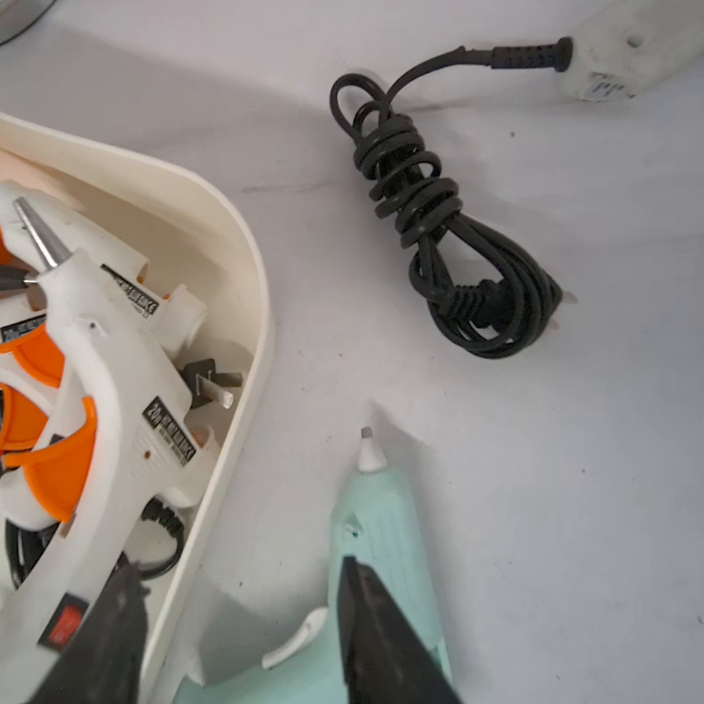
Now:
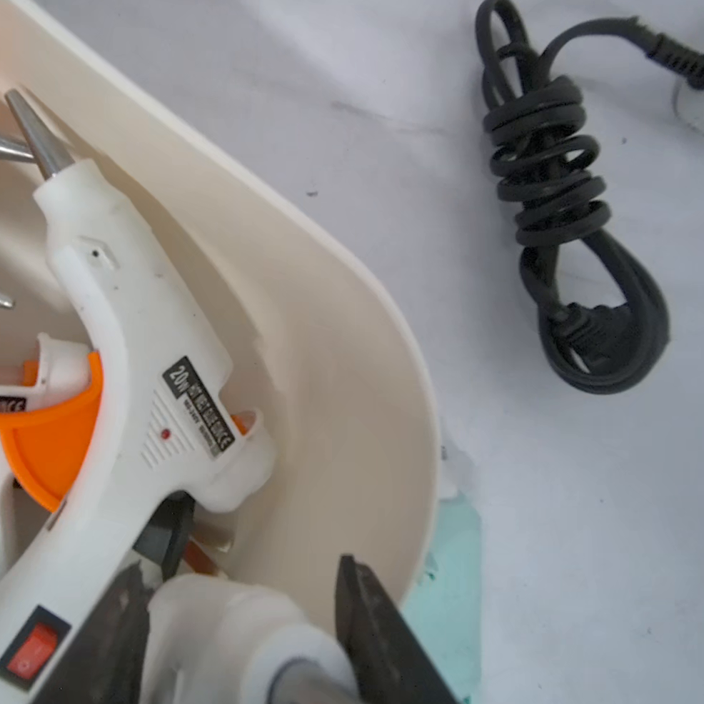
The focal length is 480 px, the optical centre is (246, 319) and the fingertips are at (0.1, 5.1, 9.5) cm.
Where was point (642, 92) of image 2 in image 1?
[523, 90]
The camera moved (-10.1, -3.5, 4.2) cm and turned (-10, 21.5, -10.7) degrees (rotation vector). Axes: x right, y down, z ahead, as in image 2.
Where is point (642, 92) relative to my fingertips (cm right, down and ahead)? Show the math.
Same point in image 1: (523, 90)
Lens distortion: small
With the camera's turn undone = (523, 90) rotated by (10, -21.5, 10.7) degrees = (373, 59)
Parallax in x = 373 - 642 = -269 px
Pixels from centre = 373 - 246 = 127 px
Depth = (focal length * move right - pixels from centre * move ahead) / parallax = (480 * (-10.1) - 127 * 4.2) / (-269) = (-4848 - 533.4) / (-269) = -5381.4 / (-269) = 20.0 cm
Right of the camera ≈ 16.6 cm
Down from the camera ≈ -8.9 cm
From the fingertips = (right, down, depth) - fingertips = (16.6, -8.9, 20.0) - (0.1, 5.1, 9.5) = (16.5, -14.0, 10.5) cm
Would the fingertips close on that exact spot? no
